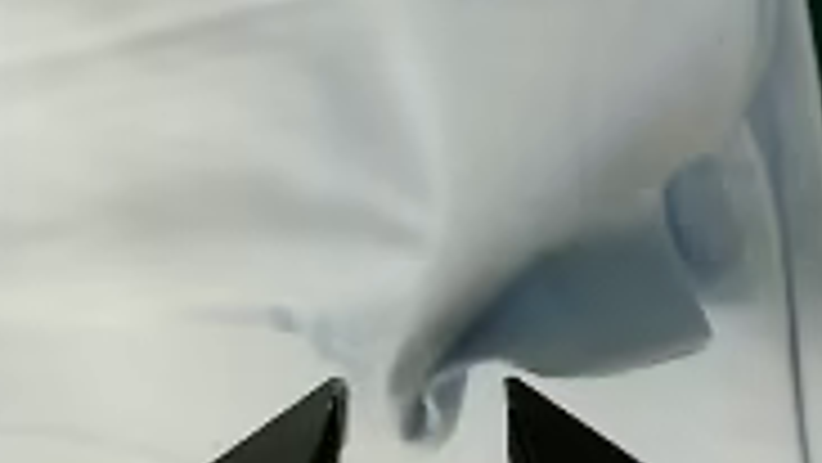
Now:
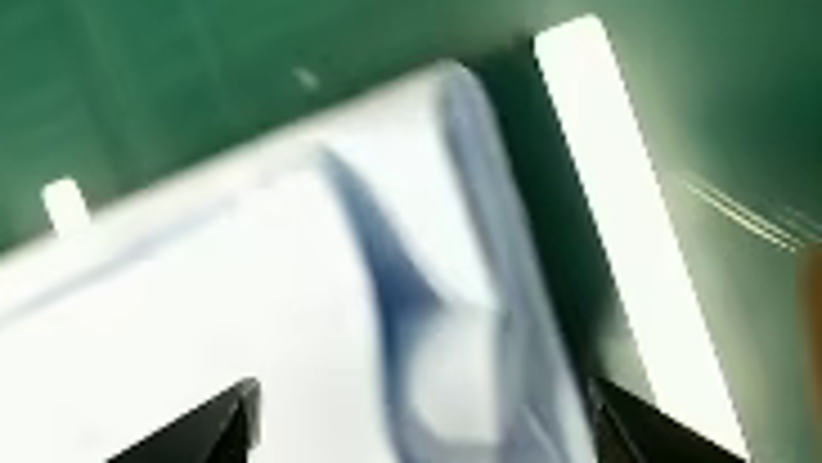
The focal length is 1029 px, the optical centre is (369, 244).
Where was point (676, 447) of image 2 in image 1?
on the gripper
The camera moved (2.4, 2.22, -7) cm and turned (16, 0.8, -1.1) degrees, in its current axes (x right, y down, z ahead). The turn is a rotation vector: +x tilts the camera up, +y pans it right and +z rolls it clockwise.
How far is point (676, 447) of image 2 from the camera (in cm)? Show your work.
Match in image 1: it moves with the camera, so can't triangulate
Estimated depth ≈ 13.5 cm
